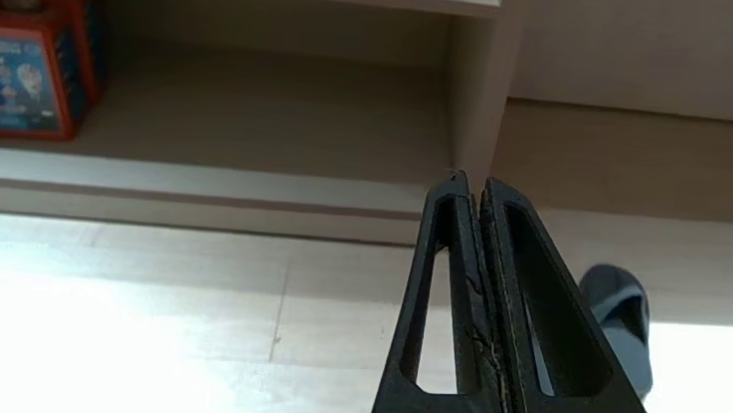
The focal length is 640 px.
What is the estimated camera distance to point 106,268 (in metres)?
1.00

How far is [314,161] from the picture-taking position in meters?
1.11

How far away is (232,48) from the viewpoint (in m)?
1.38

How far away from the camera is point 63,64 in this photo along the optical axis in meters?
1.06

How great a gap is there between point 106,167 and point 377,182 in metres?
0.43

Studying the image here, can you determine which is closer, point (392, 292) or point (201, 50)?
point (392, 292)

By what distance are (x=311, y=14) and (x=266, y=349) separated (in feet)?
2.42

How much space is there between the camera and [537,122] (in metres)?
1.38

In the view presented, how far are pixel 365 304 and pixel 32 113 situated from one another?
61.7cm

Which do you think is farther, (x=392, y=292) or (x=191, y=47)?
(x=191, y=47)

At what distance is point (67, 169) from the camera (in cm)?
105.4

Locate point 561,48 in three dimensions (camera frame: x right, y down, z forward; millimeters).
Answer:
(428, -347, 1378)

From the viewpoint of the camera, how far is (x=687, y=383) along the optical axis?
0.89m

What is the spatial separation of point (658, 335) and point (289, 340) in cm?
56.3

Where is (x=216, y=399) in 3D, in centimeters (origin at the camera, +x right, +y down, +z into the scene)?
(-19.1, 24.7, 83.7)

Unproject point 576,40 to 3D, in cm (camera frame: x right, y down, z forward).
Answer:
(45.8, -36.3, 136.6)

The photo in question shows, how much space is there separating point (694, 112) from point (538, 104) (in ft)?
1.26

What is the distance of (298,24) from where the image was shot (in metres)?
1.36

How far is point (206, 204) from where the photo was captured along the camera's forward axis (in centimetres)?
103.9

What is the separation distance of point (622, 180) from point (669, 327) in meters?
0.37
